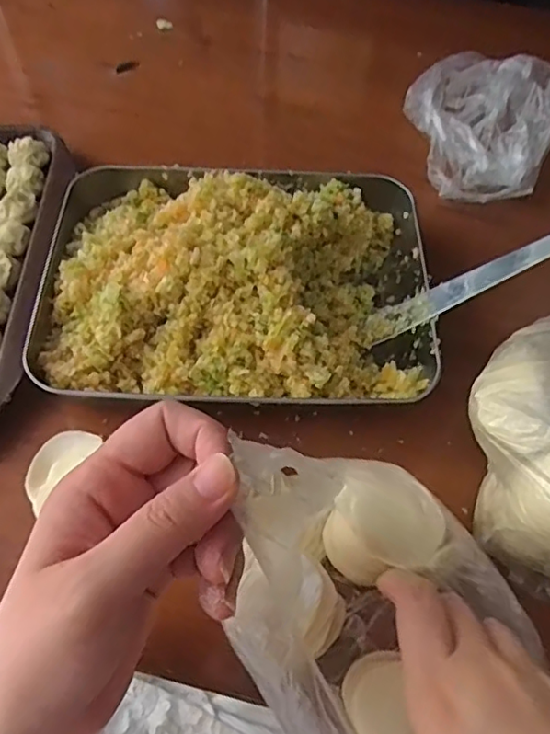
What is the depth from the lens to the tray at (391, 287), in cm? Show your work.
Opposite edges: (28, 326), (439, 339)
Physical size across the line of sight ≈ 27.5 cm
Size in the image = √((439 - 28)² + (339 - 326)²) = 411 px
Focal length ≈ 590 px
Depth = focal length · physical size / size in the image = 590 · 27.5 / 411 = 39.5 cm
